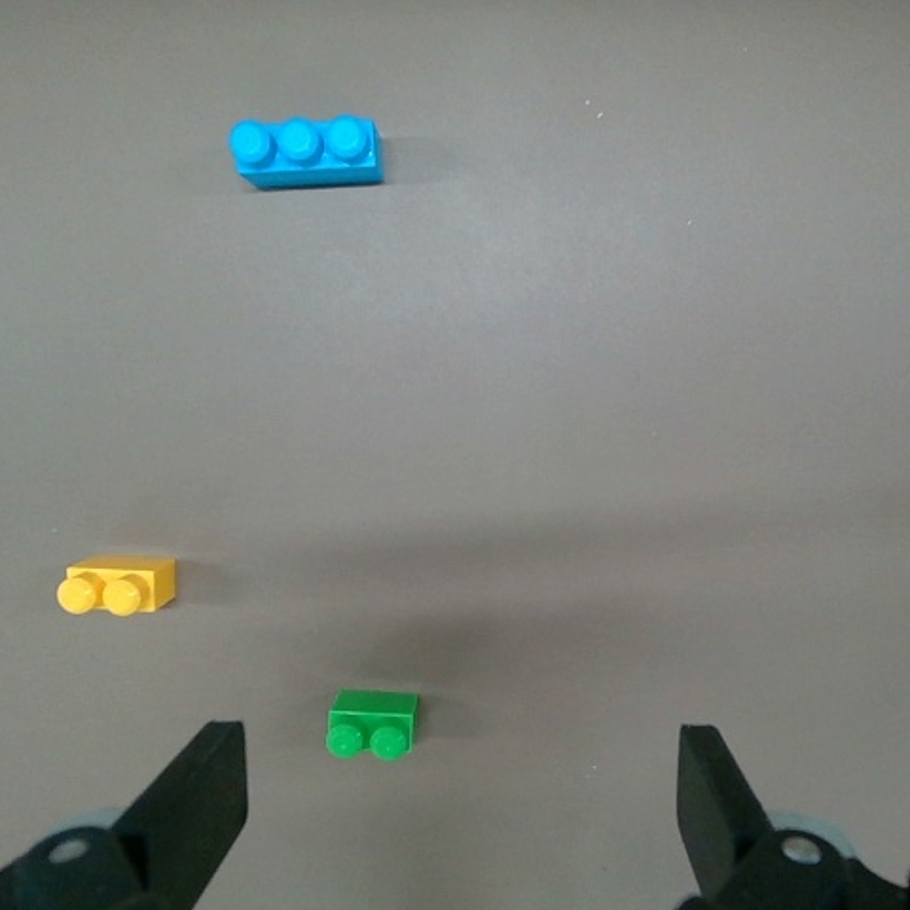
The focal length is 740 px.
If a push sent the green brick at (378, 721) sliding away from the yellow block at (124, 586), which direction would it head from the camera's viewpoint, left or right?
right
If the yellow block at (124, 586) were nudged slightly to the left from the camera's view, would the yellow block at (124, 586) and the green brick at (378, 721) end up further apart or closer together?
further apart
